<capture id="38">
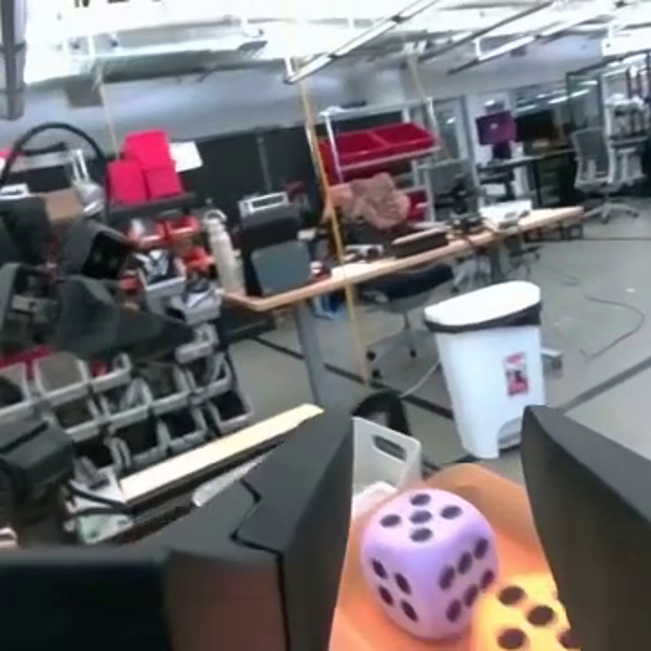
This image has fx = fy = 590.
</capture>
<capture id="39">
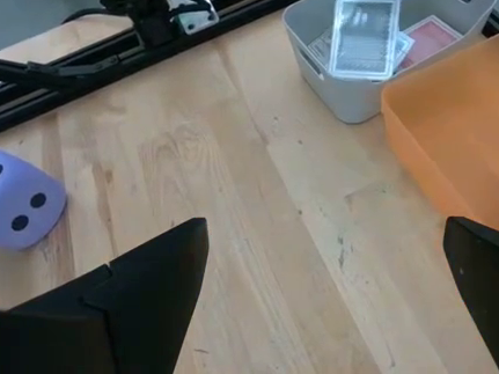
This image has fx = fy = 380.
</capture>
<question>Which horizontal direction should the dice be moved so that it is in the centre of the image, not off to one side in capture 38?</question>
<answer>left</answer>
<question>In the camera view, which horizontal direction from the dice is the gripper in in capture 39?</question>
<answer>right</answer>
